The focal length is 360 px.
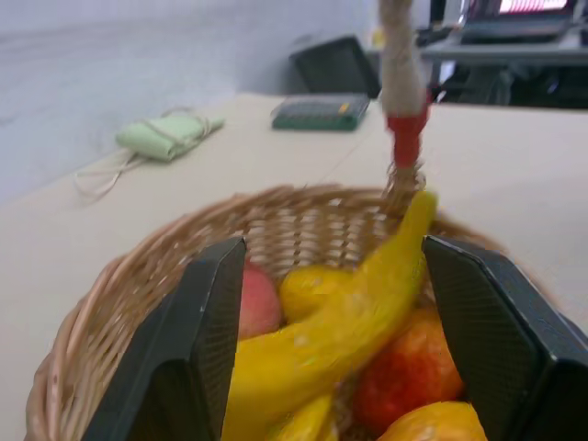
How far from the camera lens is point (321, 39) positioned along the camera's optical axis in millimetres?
968

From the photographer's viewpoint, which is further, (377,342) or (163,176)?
(163,176)

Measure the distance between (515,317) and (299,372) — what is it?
4.29 inches

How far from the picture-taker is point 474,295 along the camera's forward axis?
75 millimetres

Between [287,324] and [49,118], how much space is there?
0.515 metres

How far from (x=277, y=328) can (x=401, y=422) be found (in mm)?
93

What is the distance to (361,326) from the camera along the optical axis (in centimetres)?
16.8

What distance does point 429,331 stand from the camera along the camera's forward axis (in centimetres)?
18.1

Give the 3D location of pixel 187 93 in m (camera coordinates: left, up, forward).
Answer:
(0.213, 0.260, 0.727)

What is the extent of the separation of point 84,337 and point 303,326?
0.300 feet

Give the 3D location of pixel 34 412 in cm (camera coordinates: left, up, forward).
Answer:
(8.2, -6.0, 11.3)

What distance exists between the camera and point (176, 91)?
2.310ft

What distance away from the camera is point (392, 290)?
0.180m

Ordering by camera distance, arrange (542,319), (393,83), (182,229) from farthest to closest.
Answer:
1. (182,229)
2. (393,83)
3. (542,319)

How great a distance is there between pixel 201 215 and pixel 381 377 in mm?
133

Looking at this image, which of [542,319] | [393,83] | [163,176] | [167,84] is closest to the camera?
[542,319]

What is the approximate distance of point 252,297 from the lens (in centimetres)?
21.3

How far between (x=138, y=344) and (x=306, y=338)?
11.1cm

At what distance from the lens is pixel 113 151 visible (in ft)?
2.035

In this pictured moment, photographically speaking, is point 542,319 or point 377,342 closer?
point 542,319

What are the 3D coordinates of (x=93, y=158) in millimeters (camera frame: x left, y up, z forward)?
(332, 105, 595)

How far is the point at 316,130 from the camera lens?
58.0cm
